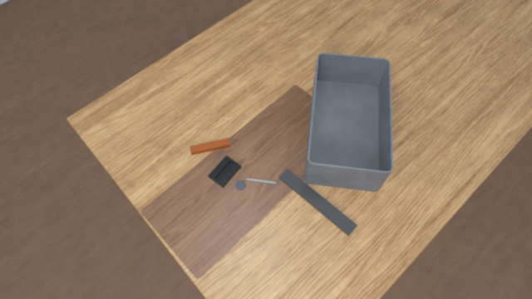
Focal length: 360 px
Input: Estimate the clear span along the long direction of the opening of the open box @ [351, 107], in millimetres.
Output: 295
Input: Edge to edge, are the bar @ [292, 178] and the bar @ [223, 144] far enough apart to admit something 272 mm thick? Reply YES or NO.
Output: NO
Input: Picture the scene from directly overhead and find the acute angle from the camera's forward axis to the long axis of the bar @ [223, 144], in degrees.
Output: 79
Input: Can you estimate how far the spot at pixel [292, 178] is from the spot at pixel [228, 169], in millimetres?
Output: 149
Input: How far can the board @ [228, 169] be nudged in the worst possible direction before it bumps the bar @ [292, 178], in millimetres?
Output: 91
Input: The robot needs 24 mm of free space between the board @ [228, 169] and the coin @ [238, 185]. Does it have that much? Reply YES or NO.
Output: NO
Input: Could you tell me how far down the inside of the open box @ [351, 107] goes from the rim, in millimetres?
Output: 98
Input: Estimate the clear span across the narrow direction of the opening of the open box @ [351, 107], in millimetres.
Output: 164
